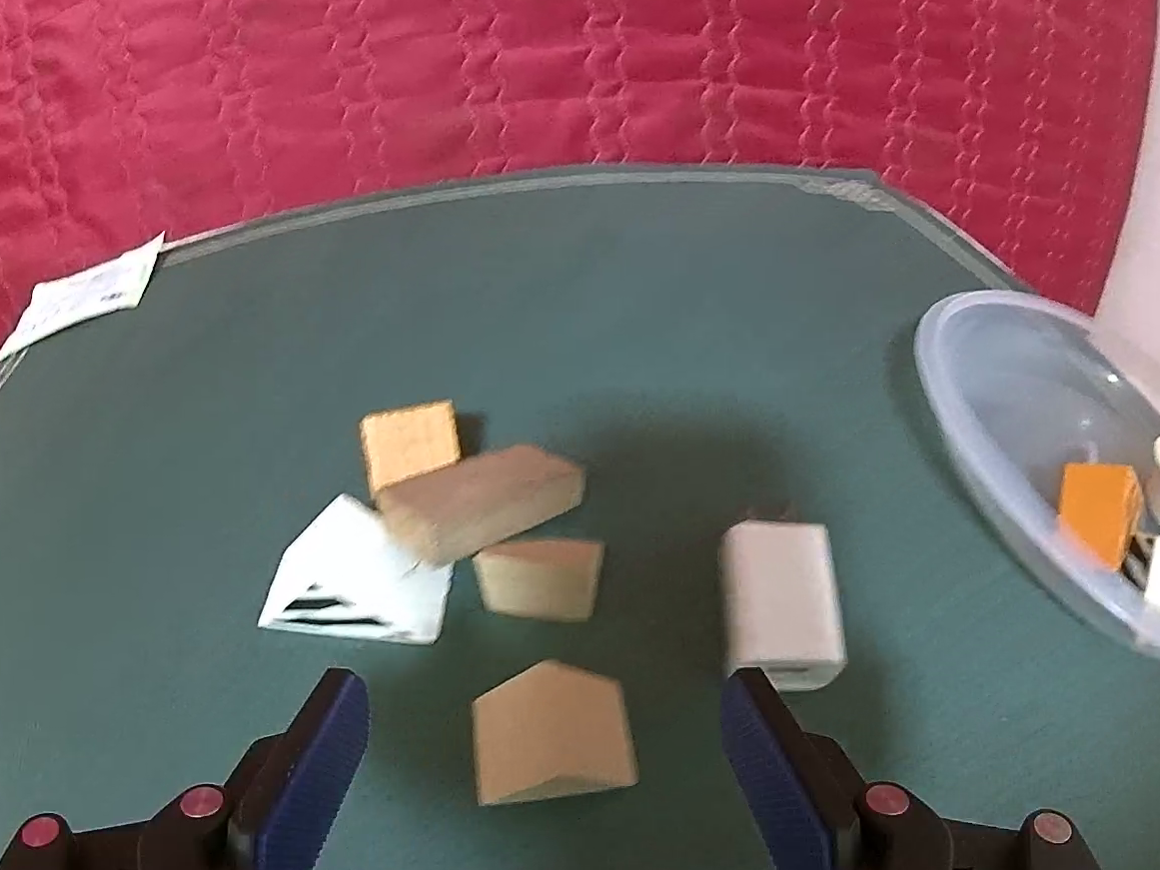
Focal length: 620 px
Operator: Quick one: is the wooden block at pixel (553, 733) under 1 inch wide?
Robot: Nope.
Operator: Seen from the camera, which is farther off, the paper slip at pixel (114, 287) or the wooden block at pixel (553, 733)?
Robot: Between the paper slip at pixel (114, 287) and the wooden block at pixel (553, 733), the more distant from the lens is the paper slip.
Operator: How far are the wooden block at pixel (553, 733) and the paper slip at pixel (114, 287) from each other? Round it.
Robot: A string stretched from the wooden block at pixel (553, 733) to the paper slip at pixel (114, 287) would measure 18 inches.
